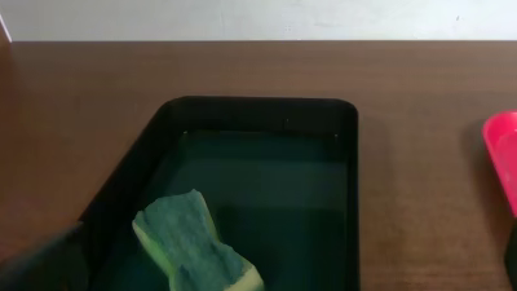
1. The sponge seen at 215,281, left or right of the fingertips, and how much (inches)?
Best guess: 2.1 in left.
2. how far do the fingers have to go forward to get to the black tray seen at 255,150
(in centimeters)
26.5 cm along the approach axis.
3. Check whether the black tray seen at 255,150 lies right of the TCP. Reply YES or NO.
NO.
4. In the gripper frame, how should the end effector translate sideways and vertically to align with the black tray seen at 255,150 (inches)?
It's 1.9 in left and 6.0 in down.
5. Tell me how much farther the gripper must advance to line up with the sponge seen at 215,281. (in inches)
The sponge seen at 215,281: 4.3 in.
